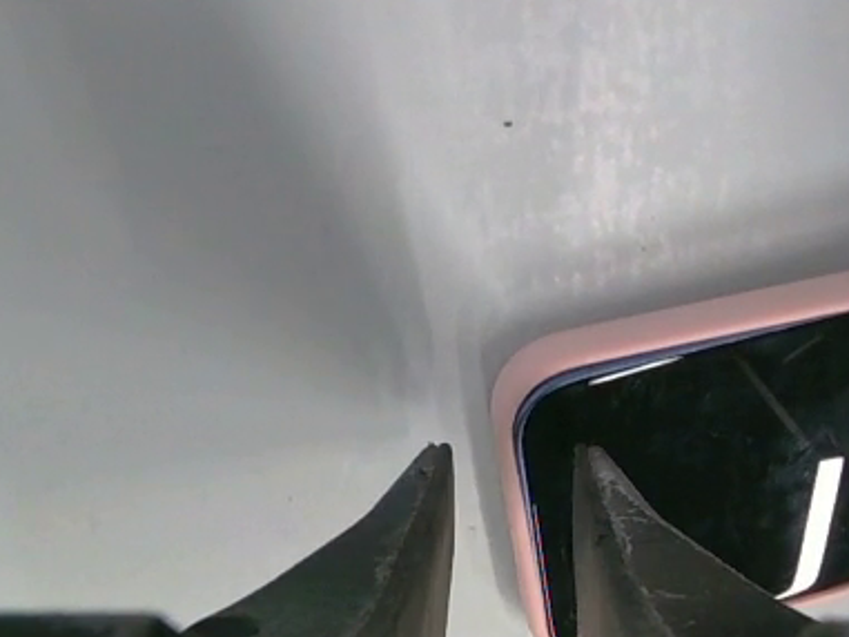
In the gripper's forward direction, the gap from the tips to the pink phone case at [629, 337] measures 0.021 meters.
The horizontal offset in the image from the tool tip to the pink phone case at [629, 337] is 0.022 meters to the right.
